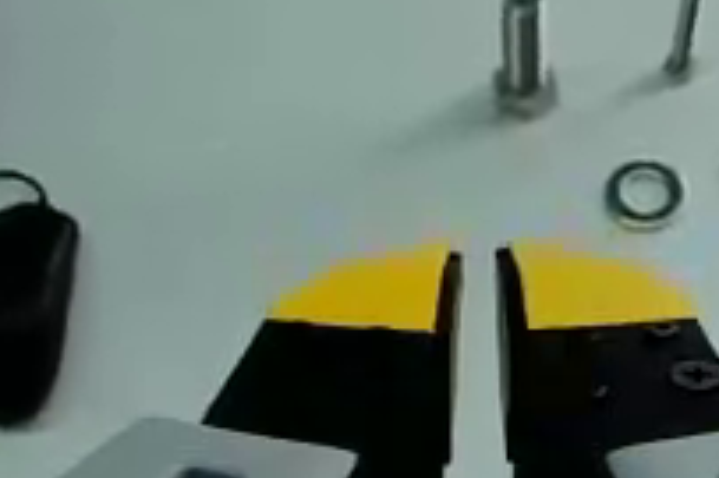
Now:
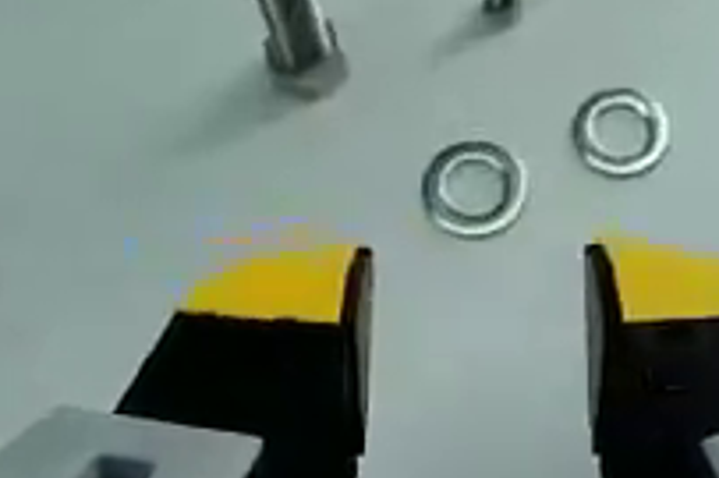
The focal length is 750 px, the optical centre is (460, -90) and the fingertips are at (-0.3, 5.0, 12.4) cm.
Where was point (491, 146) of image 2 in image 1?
[662, 166]
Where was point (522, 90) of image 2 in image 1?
[690, 128]
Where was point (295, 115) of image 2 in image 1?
[511, 129]
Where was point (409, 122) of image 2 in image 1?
[600, 143]
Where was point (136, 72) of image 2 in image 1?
[376, 86]
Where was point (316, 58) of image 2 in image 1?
[535, 87]
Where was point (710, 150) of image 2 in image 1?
out of view
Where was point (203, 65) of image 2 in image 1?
[435, 87]
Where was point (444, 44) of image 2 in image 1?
[631, 89]
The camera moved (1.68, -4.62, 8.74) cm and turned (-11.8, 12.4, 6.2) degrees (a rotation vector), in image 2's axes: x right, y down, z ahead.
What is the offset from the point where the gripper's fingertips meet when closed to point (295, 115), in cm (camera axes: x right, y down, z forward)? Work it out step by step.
Match in image 1: (511, 129)
Lens distortion: small
With the camera's turn undone = (511, 129) rotated by (11.8, -12.4, -6.2) degrees = (363, -29)
Disparity in y = -29 - 115 = -144 px
Pixels from centre = -29 - (-90) = 61 px
Depth = (focal length · move down - pixels from centre · move ahead) / disparity = (750 · (-4.62) - 61 · 8.74) / (-144) = (-3465 - 533.14) / (-144) = -3998.14 / (-144) = 27.8 cm
Right of the camera ≈ -6.3 cm
Down from the camera ≈ 7.9 cm
From the fingertips = (right, down, depth) - fingertips = (-6.3, 7.9, 27.8) - (-0.3, 5.0, 12.4) = (-6.0, 2.9, 15.4) cm
Between the fingers? no
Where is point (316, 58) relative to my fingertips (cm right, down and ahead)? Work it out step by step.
Match in image 1: (535, 87)
Lens distortion: small
With the camera's turn undone = (535, 87) rotated by (11.8, -12.4, -6.2) degrees = (382, -71)
Disparity in y = -71 - 58 = -129 px
Pixels from centre = -71 - (-90) = 19 px
Depth = (focal length · move down - pixels from centre · move ahead) / disparity = (750 · (-4.62) - 19 · 8.74) / (-129) = (-3465 - 166.06) / (-129) = -3631.06 / (-129) = 28.1 cm
Right of the camera ≈ -5.5 cm
Down from the camera ≈ 5.7 cm
From the fingertips = (right, down, depth) - fingertips = (-5.5, 5.7, 28.1) - (-0.3, 5.0, 12.4) = (-5.2, 0.7, 15.7) cm
Between the fingers? no
